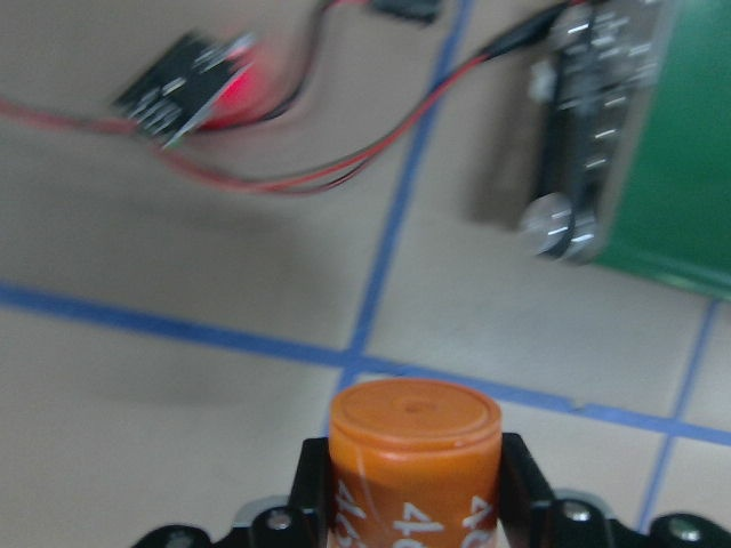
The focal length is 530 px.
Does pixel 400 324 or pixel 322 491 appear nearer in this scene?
pixel 322 491

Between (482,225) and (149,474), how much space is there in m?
0.221

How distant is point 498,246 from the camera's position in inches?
12.06

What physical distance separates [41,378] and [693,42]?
339 mm

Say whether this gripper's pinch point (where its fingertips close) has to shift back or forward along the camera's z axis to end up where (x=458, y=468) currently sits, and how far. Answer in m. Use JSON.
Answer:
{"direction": "back", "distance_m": 0.036}

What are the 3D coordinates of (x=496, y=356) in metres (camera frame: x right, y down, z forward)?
(0.076, 0.048, 0.316)

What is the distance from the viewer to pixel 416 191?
0.290m

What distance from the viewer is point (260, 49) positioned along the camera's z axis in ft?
0.853

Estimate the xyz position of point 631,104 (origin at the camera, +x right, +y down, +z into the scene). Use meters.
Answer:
(0.119, -0.078, 0.239)

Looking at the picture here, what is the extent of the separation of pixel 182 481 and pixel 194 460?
0.012 m

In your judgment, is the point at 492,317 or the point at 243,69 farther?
the point at 492,317

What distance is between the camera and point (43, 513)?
0.836ft

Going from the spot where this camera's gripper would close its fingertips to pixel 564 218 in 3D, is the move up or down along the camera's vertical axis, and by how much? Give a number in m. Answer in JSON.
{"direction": "up", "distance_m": 0.083}

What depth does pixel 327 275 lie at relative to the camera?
0.282 m

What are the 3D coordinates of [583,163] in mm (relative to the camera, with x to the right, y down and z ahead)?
(98, -51, 242)

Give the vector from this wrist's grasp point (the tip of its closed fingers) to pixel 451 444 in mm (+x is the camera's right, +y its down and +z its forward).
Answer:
(7, -18, -35)

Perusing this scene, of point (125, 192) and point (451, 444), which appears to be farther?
point (125, 192)

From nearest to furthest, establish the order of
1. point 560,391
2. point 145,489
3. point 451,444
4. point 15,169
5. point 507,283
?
point 451,444 < point 15,169 < point 145,489 < point 507,283 < point 560,391

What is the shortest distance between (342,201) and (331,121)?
1.62 inches

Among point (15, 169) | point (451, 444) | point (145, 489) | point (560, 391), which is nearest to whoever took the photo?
point (451, 444)

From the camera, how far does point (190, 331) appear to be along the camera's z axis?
26.5cm

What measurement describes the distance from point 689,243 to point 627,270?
1.27 inches

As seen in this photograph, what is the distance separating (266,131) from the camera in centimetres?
26.5

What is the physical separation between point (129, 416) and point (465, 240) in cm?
19.9

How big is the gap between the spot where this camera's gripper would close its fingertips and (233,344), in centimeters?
14.0

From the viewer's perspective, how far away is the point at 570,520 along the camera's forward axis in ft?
0.343

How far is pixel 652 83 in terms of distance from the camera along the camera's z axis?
23.7 cm
